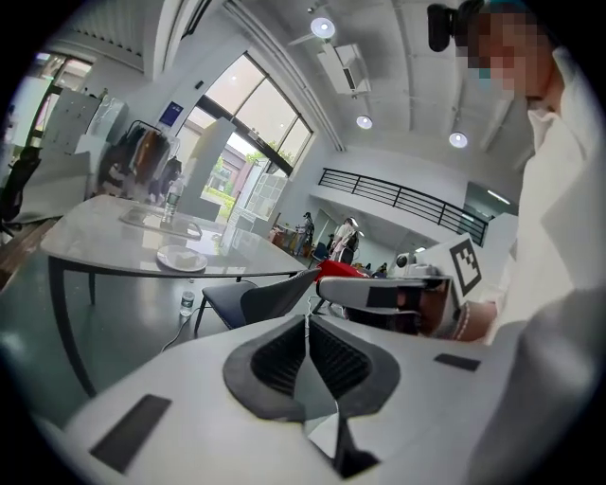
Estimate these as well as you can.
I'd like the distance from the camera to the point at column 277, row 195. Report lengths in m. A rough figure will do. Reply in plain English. Somewhere near 3.3m.
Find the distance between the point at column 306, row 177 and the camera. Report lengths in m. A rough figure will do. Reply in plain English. The depth is 5.1m.
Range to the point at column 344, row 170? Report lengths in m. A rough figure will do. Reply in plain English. Looks like 5.2m.
